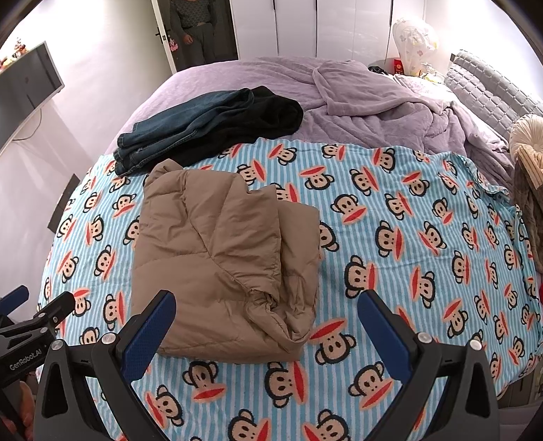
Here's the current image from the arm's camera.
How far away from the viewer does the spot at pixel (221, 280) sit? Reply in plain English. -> The image puts the spot at pixel (221, 280) at a depth of 258 mm.
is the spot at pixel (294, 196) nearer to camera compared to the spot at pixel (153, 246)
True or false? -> False
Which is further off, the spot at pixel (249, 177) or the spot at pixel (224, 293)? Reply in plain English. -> Out of the spot at pixel (249, 177) and the spot at pixel (224, 293), the one further from the camera is the spot at pixel (249, 177).
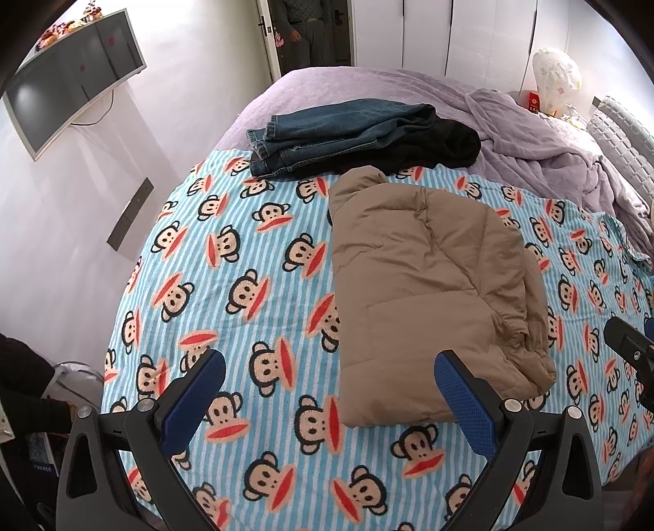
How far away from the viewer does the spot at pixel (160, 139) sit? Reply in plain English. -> The image puts the spot at pixel (160, 139) at a depth of 1034 mm.
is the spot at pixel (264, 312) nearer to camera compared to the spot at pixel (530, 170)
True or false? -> True
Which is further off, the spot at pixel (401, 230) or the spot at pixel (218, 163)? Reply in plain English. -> Out of the spot at pixel (401, 230) and the spot at pixel (218, 163), the one further from the camera is the spot at pixel (218, 163).
